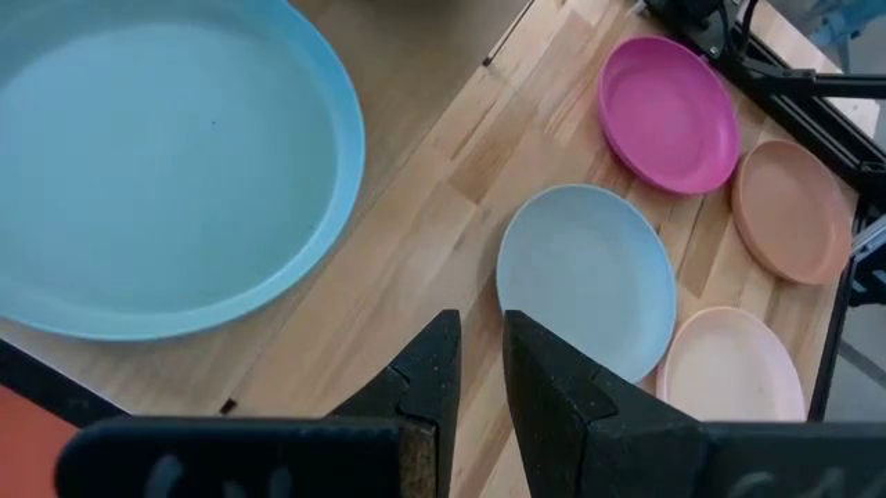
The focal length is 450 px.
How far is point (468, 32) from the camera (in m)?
0.289
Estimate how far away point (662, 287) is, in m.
0.457
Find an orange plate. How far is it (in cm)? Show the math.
Pixel: (789, 205)
Edges: (760, 144), (820, 282)
Size in the image = √((820 − 760)² + (282 − 144)²) = 150 px
Physical size ≈ 18.8 cm
Depth = focal length × physical size / size in the image = 450 × 18.8 / 150 = 56.4 cm
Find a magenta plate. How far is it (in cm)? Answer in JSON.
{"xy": [666, 105], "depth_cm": 54.2}
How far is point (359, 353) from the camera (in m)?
0.367
